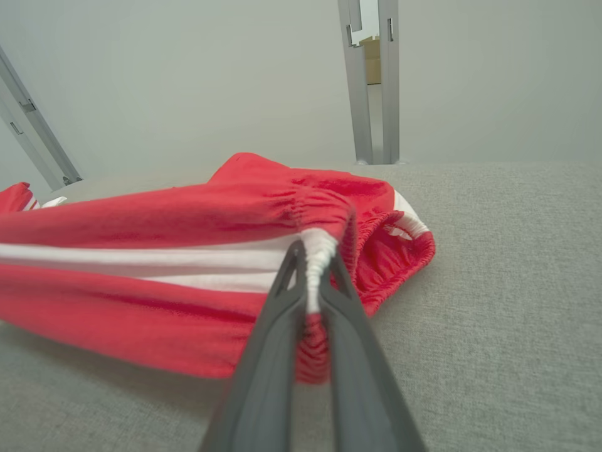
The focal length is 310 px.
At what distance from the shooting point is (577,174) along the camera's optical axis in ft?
0.94

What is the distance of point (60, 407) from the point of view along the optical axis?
0.19 metres

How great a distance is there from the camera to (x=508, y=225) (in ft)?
0.77

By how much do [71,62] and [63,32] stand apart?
0.07 meters

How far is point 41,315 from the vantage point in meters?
0.15

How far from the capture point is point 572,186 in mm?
270

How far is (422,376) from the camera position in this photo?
0.16 meters

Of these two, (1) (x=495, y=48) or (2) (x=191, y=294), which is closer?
(2) (x=191, y=294)

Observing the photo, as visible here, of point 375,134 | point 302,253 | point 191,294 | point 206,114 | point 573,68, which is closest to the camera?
point 302,253

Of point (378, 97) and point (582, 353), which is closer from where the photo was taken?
point (582, 353)

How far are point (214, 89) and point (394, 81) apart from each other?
39.3 cm

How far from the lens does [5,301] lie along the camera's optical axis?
15.9 centimetres

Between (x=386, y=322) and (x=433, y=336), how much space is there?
2.7 cm

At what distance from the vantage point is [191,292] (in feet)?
0.41

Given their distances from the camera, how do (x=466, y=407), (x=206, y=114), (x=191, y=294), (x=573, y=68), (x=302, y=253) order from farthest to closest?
(x=206, y=114), (x=573, y=68), (x=466, y=407), (x=191, y=294), (x=302, y=253)

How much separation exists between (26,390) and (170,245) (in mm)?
183

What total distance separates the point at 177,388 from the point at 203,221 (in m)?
0.12

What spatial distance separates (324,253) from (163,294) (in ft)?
0.25

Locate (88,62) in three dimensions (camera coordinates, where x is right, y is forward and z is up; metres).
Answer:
(-0.538, 0.761, 0.413)

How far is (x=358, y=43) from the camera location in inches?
22.05

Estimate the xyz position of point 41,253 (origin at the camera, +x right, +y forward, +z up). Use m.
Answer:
(-0.127, 0.149, -0.013)

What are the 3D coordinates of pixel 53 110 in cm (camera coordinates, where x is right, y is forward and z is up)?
(-73.7, 89.7, 34.3)

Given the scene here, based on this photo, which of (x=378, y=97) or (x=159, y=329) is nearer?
(x=159, y=329)
